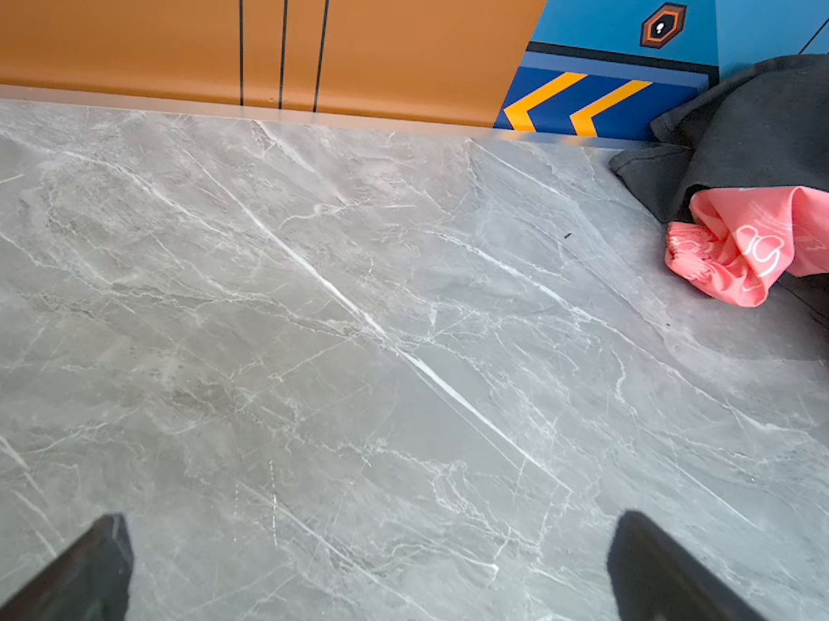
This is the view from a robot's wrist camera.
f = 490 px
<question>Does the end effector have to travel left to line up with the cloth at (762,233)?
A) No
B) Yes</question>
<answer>A)</answer>
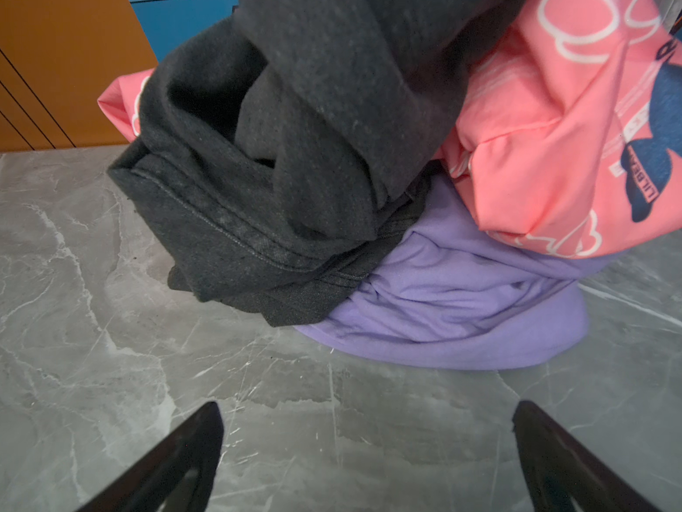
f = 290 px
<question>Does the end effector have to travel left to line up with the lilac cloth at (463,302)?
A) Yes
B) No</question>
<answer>B)</answer>
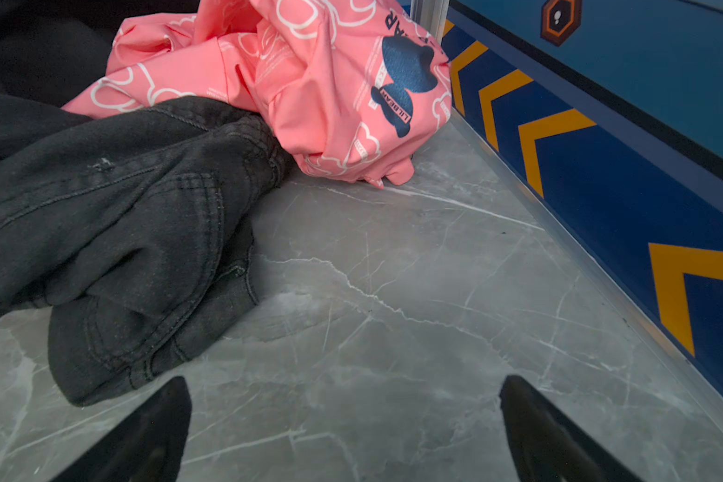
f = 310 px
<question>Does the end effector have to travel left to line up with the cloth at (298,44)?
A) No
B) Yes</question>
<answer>B)</answer>
